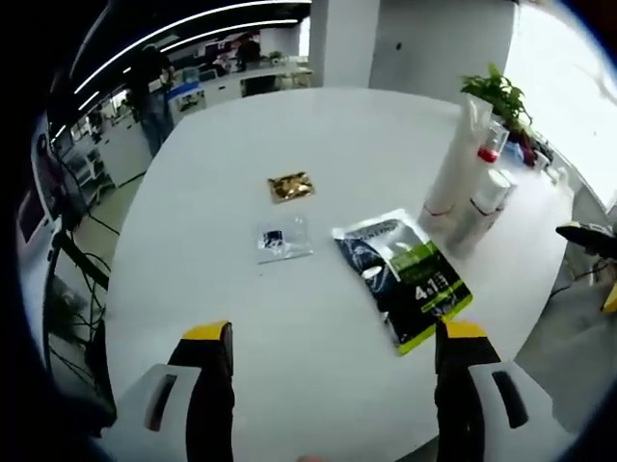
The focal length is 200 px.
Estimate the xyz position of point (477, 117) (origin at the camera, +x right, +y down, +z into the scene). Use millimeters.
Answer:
(146, -117, 132)

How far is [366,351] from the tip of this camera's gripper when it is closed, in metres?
0.079

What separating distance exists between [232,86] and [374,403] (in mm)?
2359

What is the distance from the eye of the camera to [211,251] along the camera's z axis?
0.224 meters

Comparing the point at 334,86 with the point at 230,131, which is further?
the point at 334,86

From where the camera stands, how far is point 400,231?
0.251 metres

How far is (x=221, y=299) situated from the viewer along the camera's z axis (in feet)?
0.618

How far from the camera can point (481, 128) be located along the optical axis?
5.61 inches

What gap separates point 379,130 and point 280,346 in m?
0.519

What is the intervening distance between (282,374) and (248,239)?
16.1 centimetres

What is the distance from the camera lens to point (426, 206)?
23.9 centimetres

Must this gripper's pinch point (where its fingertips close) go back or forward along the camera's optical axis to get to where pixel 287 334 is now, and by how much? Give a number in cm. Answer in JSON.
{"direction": "forward", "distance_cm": 4.9}

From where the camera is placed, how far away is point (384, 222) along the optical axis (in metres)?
0.261

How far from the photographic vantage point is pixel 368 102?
673 millimetres

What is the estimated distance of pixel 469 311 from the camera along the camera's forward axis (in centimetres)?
18.7

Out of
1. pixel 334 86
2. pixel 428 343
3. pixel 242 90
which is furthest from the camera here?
pixel 334 86

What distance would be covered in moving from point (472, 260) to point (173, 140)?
0.824 meters

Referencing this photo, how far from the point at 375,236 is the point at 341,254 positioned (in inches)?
1.94

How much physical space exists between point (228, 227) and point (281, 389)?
8.05 inches

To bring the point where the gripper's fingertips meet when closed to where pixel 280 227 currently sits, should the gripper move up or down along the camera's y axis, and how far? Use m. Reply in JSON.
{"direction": "up", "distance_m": 0.063}

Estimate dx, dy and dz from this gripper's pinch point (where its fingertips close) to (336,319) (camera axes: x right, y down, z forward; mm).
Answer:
(11, 28, 61)

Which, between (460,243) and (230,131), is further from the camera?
(230,131)

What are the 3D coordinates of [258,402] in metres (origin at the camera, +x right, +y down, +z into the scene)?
(-0.061, 0.147, 0.129)

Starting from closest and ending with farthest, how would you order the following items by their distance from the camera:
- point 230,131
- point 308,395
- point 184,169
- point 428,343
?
point 308,395 → point 428,343 → point 184,169 → point 230,131

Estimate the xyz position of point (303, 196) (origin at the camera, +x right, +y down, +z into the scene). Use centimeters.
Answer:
(-3.5, -5.8, 28.9)

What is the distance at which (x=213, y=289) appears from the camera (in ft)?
0.637

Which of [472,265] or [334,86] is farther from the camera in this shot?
[334,86]
